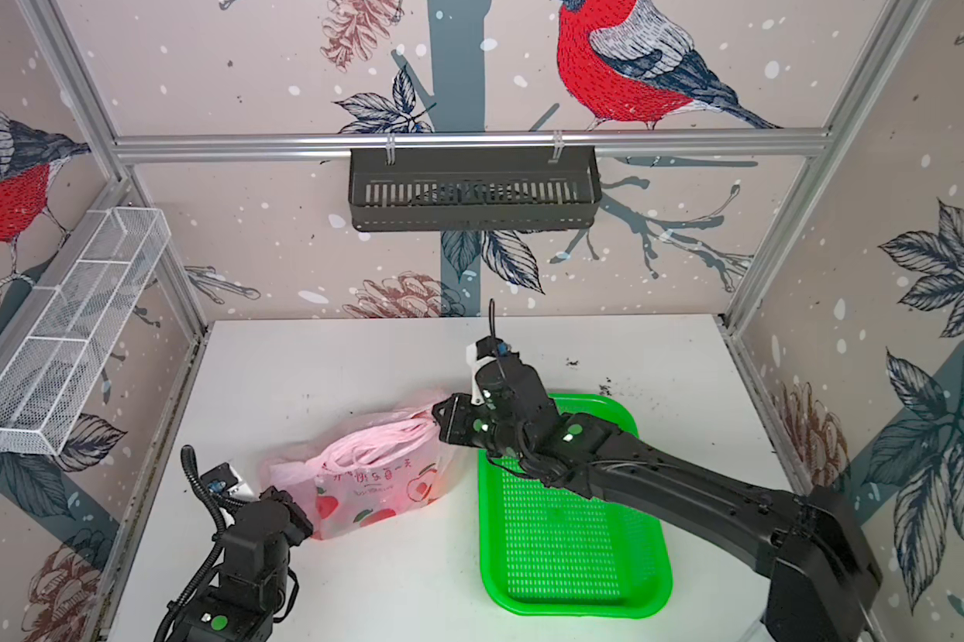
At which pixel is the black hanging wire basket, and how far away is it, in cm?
(415, 190), 110.3 cm
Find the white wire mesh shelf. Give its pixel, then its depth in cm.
(63, 337), 79.4 cm
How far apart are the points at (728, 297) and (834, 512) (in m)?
0.90
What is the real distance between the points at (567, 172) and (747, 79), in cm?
31.6
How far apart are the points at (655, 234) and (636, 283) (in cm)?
12.4
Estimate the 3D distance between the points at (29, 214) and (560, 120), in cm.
83.4
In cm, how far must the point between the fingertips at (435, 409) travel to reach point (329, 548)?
29.6
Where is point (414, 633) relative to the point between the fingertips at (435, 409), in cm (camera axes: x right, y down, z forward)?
-3.2, 32.9, 0.4
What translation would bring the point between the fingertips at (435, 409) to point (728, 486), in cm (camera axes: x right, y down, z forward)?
26.4, 4.8, -31.6
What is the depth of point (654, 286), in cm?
124.4
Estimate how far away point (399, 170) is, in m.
0.97
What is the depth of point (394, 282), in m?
1.22
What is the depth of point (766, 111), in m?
0.93
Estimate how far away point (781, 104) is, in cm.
92.6
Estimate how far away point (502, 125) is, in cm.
98.3
